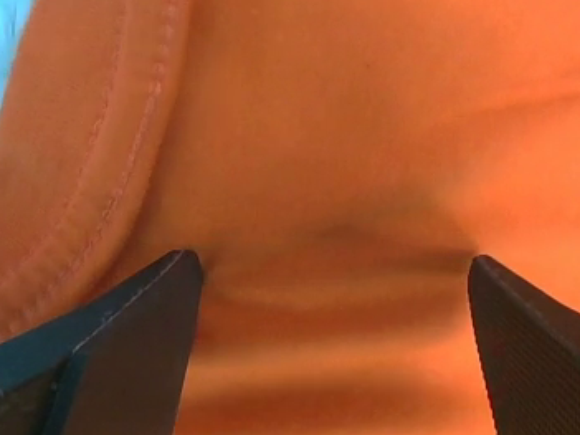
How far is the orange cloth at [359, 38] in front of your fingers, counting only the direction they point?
About 1.0 in.
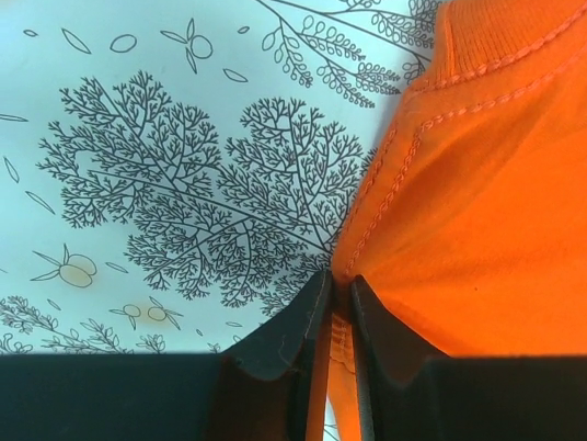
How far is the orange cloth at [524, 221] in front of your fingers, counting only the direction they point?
About 0.3 in.
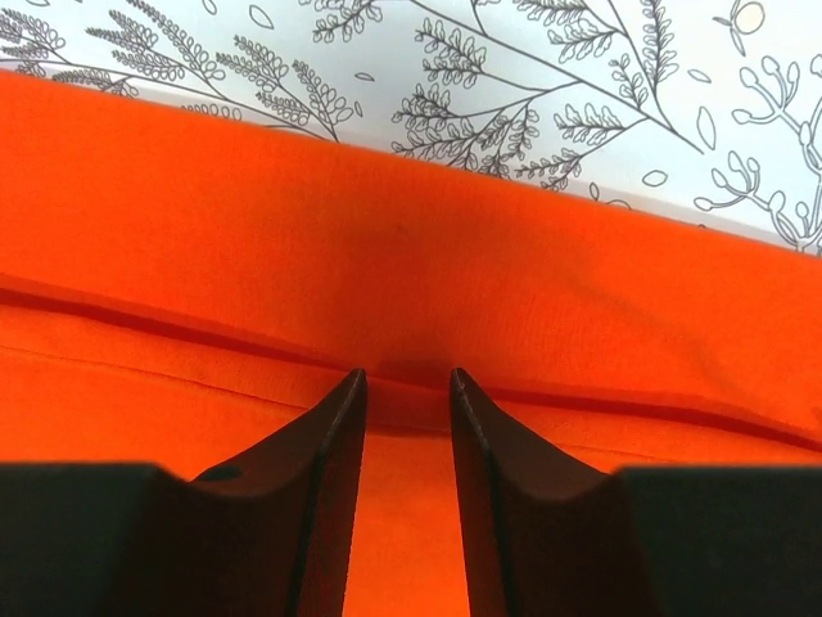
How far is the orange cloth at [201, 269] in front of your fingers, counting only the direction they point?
About 0.9 in.
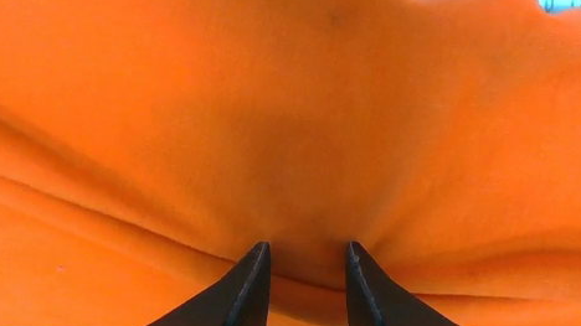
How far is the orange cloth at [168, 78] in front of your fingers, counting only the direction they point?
About 1.3 in.
